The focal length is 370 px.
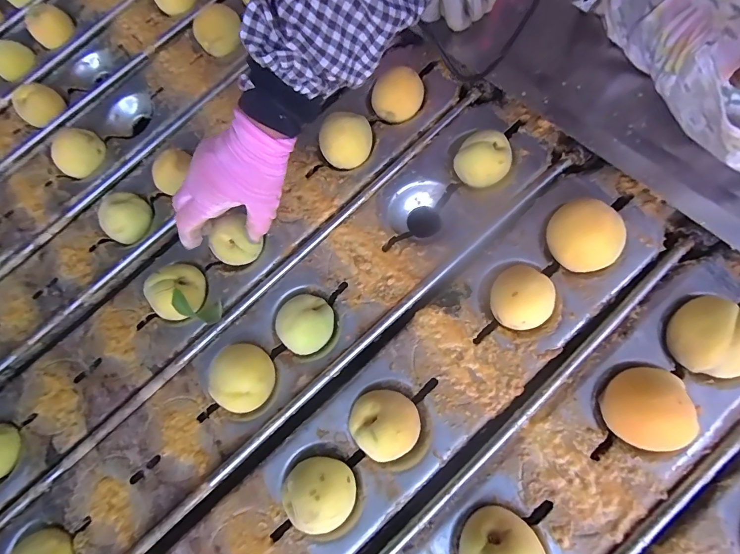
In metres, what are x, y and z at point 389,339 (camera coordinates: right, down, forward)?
(0.021, 0.067, 0.404)

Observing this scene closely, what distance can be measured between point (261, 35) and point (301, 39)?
0.121ft

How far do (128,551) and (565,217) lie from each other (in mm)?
553

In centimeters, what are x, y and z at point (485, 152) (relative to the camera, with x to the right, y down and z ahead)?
(12.6, -13.6, 40.9)

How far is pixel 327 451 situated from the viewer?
1.265ft

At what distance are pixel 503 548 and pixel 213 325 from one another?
0.358m

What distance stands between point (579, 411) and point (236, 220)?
0.405m

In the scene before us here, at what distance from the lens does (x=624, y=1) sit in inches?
15.03

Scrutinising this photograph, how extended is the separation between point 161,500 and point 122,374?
14.8cm

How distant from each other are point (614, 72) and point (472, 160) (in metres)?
0.220

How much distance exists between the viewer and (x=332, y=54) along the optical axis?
30.6 centimetres

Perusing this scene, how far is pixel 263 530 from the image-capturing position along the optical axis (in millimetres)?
366

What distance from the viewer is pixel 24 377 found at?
1.487ft

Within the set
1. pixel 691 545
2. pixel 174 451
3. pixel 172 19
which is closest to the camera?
pixel 691 545

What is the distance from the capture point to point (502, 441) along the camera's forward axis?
355 mm

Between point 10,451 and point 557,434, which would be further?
point 10,451

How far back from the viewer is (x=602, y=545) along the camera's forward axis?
32.3 cm

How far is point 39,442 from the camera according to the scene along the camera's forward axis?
42.5 centimetres

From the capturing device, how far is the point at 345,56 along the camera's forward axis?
311 mm

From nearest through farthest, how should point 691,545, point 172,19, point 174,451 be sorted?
point 691,545, point 174,451, point 172,19

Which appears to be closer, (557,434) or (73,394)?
(557,434)

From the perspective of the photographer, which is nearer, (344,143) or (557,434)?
(557,434)

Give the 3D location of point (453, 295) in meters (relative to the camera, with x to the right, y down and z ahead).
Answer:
(0.090, 0.020, 0.399)
